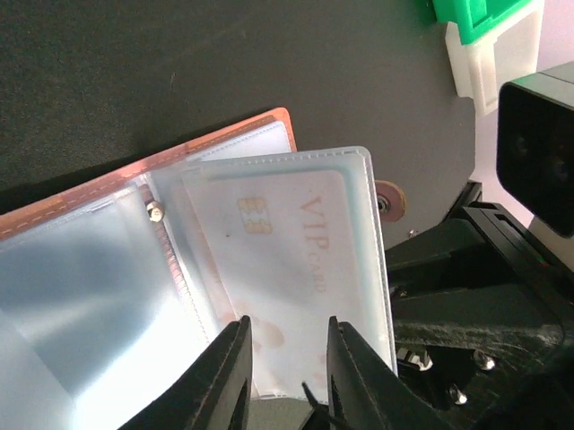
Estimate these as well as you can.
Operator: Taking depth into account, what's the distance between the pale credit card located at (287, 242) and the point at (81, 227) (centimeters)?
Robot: 5cm
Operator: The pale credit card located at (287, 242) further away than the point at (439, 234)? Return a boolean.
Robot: False
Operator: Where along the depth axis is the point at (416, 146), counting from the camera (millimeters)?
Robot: 316mm
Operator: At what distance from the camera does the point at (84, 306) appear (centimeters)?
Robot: 9cm
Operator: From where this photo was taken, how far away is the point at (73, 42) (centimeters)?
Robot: 9cm
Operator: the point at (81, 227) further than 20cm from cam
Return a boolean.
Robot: False
